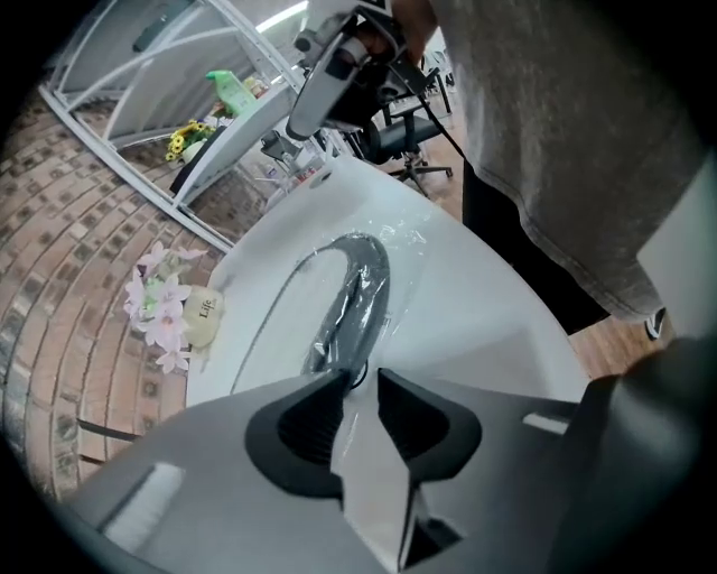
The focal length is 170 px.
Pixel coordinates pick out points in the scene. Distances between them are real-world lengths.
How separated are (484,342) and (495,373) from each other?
21 millimetres

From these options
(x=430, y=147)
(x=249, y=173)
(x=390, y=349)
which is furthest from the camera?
(x=430, y=147)

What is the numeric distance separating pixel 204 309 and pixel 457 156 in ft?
6.992

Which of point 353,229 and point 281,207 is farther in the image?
point 281,207

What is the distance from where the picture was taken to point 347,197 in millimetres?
252

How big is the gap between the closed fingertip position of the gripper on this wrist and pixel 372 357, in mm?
15

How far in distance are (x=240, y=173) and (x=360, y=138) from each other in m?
0.957

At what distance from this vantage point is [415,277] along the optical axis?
136mm

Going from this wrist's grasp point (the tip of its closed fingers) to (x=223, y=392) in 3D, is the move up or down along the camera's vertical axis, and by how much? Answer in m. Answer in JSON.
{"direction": "down", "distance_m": 0.110}

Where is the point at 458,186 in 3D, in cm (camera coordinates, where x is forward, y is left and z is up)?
(113.5, -81.1, 78.8)

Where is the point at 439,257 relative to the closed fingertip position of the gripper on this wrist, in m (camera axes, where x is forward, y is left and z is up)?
(0.023, -0.060, 0.076)

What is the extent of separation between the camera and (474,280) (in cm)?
11.0

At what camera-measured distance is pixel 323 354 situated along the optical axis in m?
0.146

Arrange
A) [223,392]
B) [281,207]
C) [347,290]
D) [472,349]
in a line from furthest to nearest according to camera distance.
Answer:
[281,207], [223,392], [347,290], [472,349]

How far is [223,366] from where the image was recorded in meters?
0.214

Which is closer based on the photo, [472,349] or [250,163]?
[472,349]

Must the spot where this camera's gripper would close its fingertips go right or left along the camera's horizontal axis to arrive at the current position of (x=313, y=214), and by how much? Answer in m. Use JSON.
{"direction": "left", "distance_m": 0.088}

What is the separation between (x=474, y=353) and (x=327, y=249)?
0.188m

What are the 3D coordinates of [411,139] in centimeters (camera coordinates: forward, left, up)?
(86.6, -34.5, 93.3)

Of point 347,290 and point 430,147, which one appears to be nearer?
point 347,290

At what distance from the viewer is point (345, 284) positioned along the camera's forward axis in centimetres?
16.8

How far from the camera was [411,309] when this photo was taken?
12.5 cm

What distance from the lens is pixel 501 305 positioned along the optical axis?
9.4cm

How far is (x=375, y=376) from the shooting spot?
11.4 centimetres

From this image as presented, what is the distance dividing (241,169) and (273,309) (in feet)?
4.775

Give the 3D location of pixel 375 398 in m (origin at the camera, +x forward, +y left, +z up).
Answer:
(0.106, -0.012, -0.081)

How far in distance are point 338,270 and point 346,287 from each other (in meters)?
0.027
